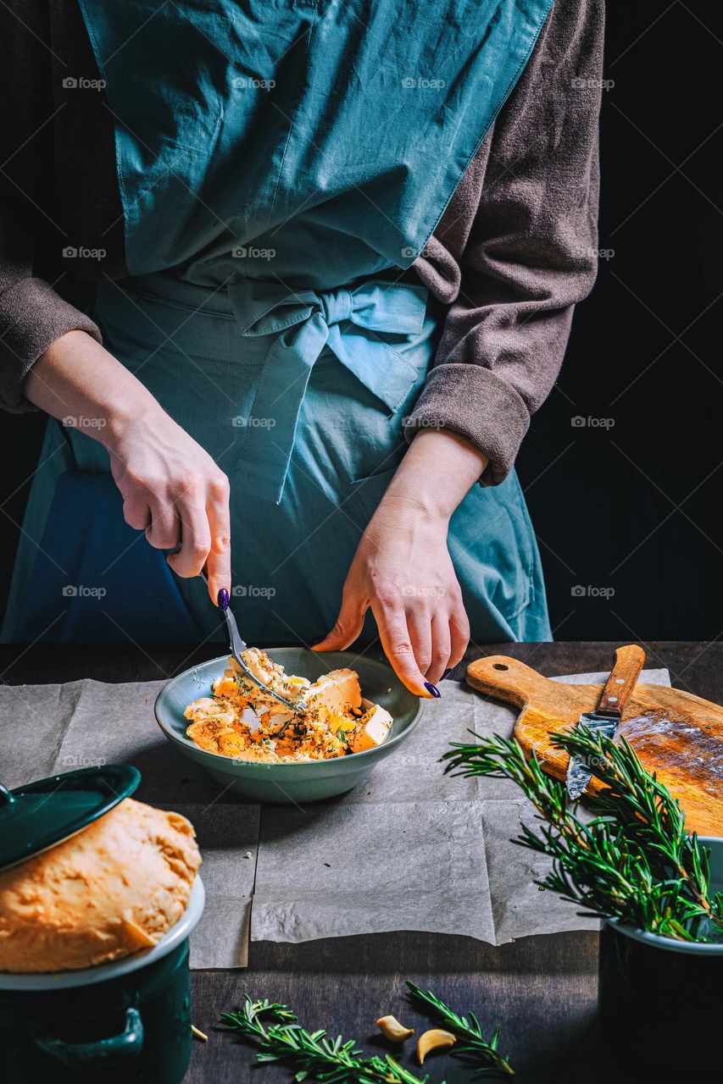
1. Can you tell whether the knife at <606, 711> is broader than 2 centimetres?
Yes
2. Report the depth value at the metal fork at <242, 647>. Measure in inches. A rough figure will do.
Roughly 46 inches
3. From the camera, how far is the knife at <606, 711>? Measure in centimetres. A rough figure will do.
Roughly 116 centimetres
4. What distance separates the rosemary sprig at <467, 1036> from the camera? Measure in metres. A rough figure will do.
Roughly 0.87 metres
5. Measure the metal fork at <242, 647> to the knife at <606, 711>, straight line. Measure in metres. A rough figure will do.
Roughly 0.29 metres
